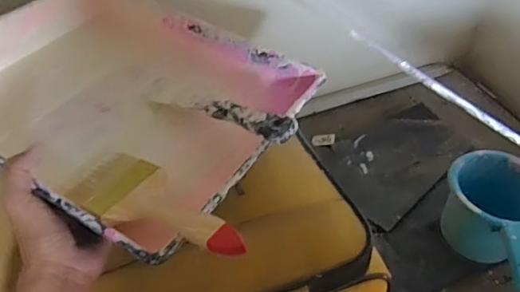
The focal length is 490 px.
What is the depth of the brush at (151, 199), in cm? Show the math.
Edge pixels: (65, 193), (245, 253)
Real span parallel to the image plane ≈ 15.1 cm
Apparent span = sqrt((245 - 65)^2 + (253 - 193)^2) = 190 px
Distance from the camera = focal length * real span / apparent span = 490 * 15.1 / 190 = 38.9 cm
